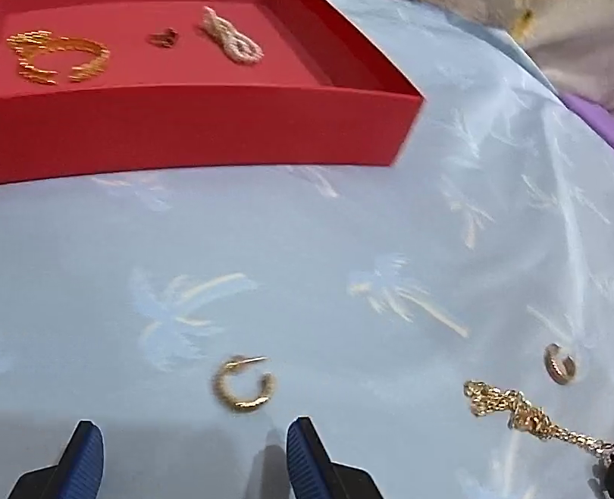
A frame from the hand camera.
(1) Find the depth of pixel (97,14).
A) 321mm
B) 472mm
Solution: A) 321mm
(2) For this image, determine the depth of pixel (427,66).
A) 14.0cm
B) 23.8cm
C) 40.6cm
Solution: C) 40.6cm
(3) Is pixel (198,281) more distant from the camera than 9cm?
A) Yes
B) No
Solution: A) Yes
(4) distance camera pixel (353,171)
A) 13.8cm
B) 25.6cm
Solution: B) 25.6cm
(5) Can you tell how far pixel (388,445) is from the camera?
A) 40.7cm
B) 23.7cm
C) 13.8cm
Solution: C) 13.8cm
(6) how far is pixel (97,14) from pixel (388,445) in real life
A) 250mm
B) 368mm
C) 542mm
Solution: B) 368mm
